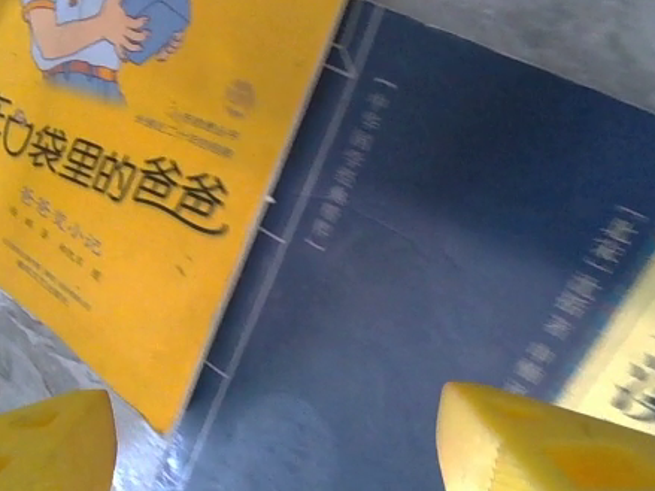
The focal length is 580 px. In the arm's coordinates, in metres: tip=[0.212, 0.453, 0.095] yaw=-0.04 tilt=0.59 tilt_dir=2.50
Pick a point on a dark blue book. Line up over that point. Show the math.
Dark blue book: pixel (448, 285)
Spot straight below the gripper: (406, 295)
Error right in the image ~ 0.011 m
Error up in the image ~ 0.004 m
Image right, in the arm's axes = (cos(yaw), sin(yaw)) = (cos(-0.04), sin(-0.04)) = (0.999, -0.040)
Image up, in the arm's axes = (-sin(yaw), cos(yaw)) = (0.040, 0.999)
Move = error right * image right + error up * image up = 0.011 * (0.999, -0.040) + 0.004 * (0.040, 0.999) = (0.011, 0.004) m
New position = tip + move = (0.212, 0.453) + (0.011, 0.004) = (0.223, 0.457) m
Length of the move = sqrt(0.011**2 + 0.004**2) = 0.012 m
Lined up already (within 0.02 m)? 0.012 < 0.02, so yes
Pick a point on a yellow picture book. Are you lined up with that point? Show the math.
Yellow picture book: pixel (151, 32)
Spot straight below the gripper: (406, 295)
Error right in the image ~ -0.070 m
Error up in the image ~ 0.073 m
Image right, in the arm's axes = (cos(yaw), sin(yaw)) = (cos(-0.04), sin(-0.04)) = (0.999, -0.040)
Image up, in the arm's axes = (-sin(yaw), cos(yaw)) = (0.040, 0.999)
Move = error right * image right + error up * image up = -0.070 * (0.999, -0.040) + 0.073 * (0.040, 0.999) = (-0.067, 0.076) m
New position = tip + move = (0.212, 0.453) + (-0.067, 0.076) = (0.145, 0.529) m
Length of the move = sqrt((-0.067)**2 + 0.076**2) = 0.101 m
Lined up (within 0.02 m)? 0.101 >= 0.02, so no
